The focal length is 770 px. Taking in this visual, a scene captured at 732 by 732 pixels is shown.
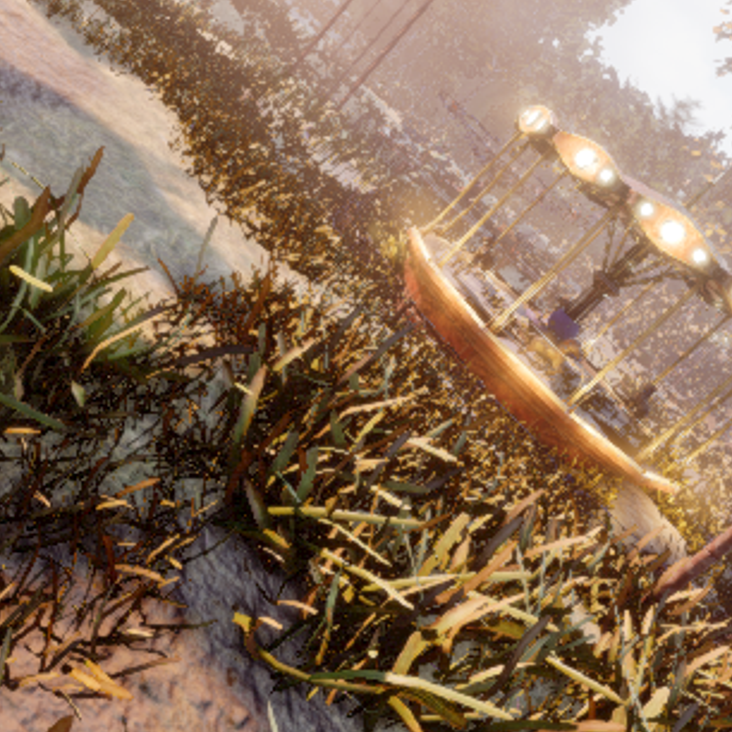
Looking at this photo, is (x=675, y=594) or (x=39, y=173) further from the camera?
(x=675, y=594)

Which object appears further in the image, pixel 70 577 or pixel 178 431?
pixel 178 431

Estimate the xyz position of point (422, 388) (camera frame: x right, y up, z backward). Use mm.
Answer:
(560, -171, -8148)

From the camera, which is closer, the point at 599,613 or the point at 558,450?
the point at 599,613

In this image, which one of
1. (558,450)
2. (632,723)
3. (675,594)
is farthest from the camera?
(558,450)

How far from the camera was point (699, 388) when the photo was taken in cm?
5544

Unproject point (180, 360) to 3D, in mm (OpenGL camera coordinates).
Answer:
(-1244, 72, -5070)

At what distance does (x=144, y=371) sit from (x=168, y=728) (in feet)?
6.85

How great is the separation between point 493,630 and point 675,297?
227 ft

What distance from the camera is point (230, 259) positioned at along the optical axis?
797 centimetres

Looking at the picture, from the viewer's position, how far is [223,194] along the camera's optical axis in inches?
340

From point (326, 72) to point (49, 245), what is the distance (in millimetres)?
39365

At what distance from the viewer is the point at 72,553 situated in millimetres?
3743

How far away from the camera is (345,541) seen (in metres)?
4.67

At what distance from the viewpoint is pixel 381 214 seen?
2186cm

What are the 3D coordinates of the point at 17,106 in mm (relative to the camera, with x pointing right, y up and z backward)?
(-3324, 2486, -6810)

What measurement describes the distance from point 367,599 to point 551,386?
1109cm

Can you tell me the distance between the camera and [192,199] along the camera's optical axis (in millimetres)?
8423

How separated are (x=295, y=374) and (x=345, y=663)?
8.13ft

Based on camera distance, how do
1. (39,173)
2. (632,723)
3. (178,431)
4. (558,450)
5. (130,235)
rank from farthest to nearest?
(558,450), (130,235), (39,173), (632,723), (178,431)

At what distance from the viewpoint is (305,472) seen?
4698mm

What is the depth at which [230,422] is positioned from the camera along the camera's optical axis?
497 centimetres

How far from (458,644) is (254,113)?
49.0 feet
